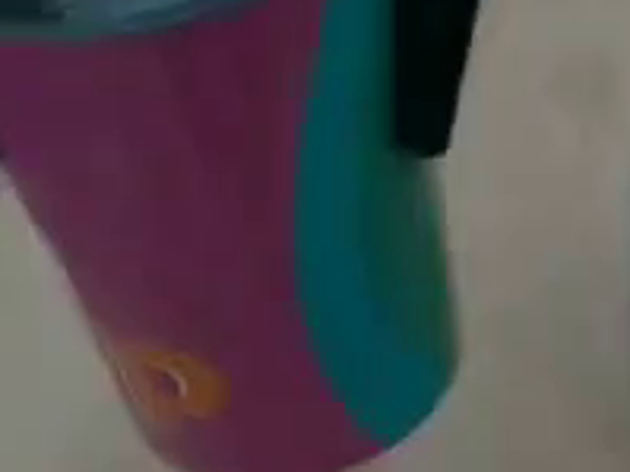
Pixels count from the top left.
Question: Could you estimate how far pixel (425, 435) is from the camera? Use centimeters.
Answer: The depth is 22.2 centimeters.

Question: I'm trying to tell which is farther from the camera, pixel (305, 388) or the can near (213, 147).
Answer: Pixel (305, 388) is the more distant one.

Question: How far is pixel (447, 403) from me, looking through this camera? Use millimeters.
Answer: Looks like 227 millimeters.

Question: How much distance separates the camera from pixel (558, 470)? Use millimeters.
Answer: Looks like 209 millimeters.

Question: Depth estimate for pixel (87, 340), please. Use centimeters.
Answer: 26.7 centimeters or so.

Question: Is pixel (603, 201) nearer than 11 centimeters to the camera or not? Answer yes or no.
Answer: No

